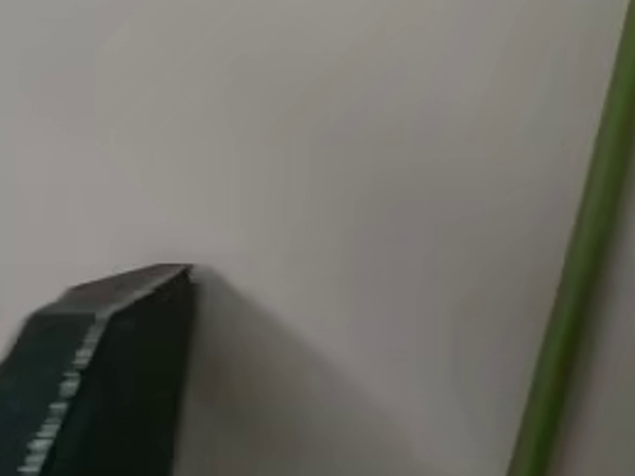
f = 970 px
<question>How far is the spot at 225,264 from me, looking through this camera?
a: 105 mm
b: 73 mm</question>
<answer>a</answer>
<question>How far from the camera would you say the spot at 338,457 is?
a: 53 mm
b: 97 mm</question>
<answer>b</answer>
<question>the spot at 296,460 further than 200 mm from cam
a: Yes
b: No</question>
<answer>b</answer>
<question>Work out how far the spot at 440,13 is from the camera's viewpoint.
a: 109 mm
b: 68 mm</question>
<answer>a</answer>
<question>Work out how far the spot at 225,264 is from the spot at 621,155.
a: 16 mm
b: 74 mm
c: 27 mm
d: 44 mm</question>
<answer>d</answer>
